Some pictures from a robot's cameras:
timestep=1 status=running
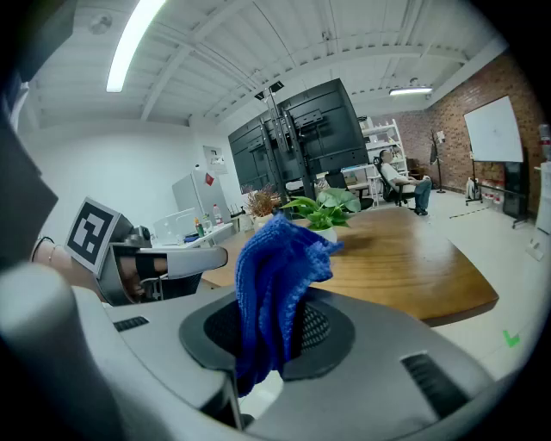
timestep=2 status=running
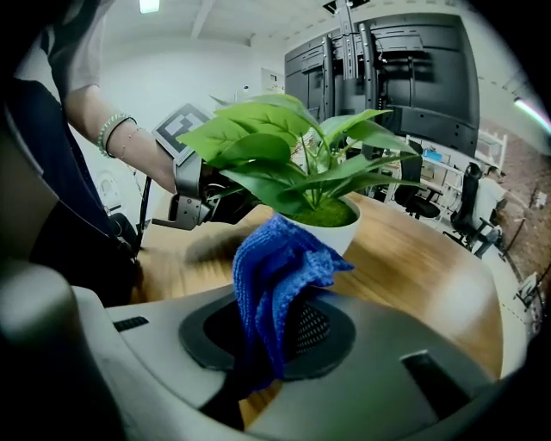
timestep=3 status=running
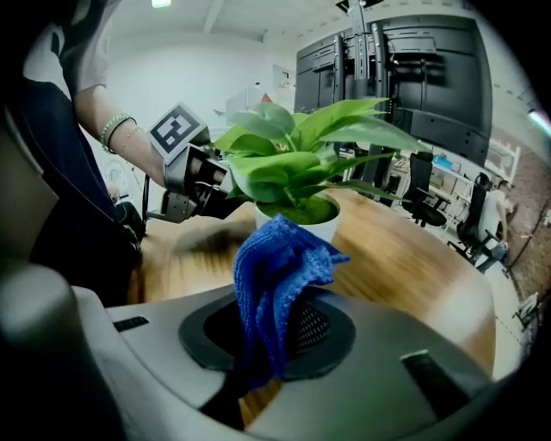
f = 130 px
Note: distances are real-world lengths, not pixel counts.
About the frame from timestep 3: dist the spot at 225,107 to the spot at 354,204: 2.10 m
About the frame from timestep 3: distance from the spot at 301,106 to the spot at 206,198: 1.08 m
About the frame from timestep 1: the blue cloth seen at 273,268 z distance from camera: 0.08 m
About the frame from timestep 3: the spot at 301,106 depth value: 0.80 m
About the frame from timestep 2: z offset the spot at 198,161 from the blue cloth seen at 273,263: 0.04 m
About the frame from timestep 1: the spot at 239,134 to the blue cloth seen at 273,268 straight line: 1.47 m
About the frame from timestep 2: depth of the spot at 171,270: 0.16 m
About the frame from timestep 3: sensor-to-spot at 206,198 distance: 0.19 m
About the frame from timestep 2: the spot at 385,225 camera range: 0.24 m
